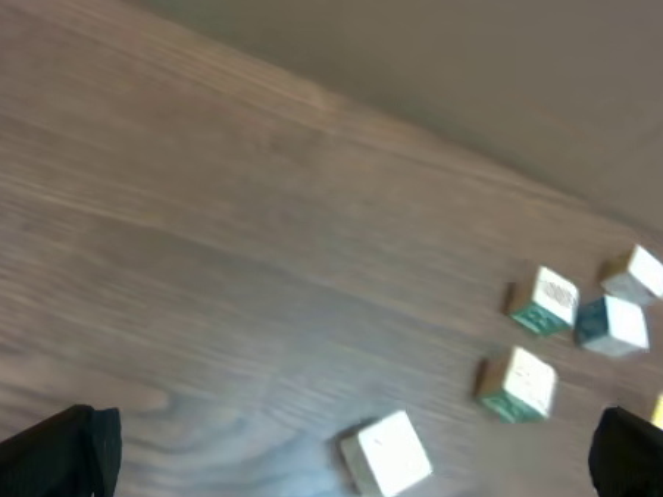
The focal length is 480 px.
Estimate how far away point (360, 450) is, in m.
0.233
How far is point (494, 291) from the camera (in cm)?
33.5
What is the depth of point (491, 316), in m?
0.324
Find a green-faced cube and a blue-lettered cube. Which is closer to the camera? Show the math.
Green-faced cube: pixel (516, 388), depth ~ 27.1 cm
Blue-lettered cube: pixel (610, 331), depth ~ 31.4 cm
Depths: 27.1 < 31.4
Answer: green-faced cube
